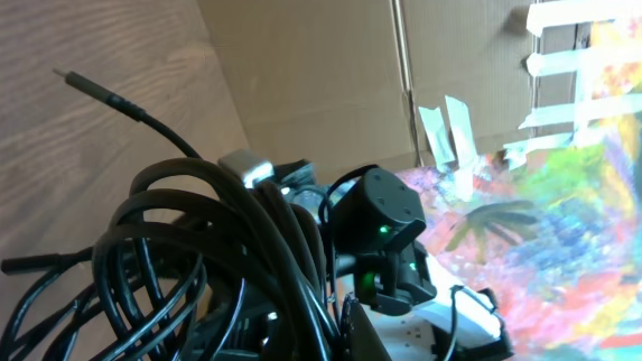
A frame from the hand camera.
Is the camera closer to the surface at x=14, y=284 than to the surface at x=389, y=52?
Yes
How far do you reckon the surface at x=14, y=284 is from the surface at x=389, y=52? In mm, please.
About 801 mm
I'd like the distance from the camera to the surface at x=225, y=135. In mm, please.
About 835 mm
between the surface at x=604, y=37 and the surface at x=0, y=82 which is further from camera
The surface at x=604, y=37
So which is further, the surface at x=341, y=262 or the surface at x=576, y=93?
The surface at x=576, y=93
